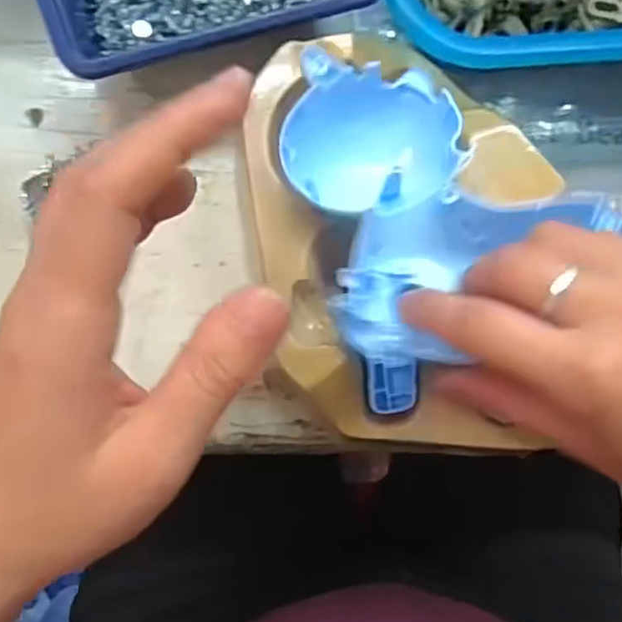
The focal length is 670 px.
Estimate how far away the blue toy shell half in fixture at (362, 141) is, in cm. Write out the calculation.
Edge pixels: (277, 149), (466, 151)
True size ≈ 7.9 cm
Size in pixels = √((466 − 277)² + (151 − 149)²) = 189 px
Depth = focal length × true size / size in pixels = 670 × 7.9 / 189 = 28.0 cm
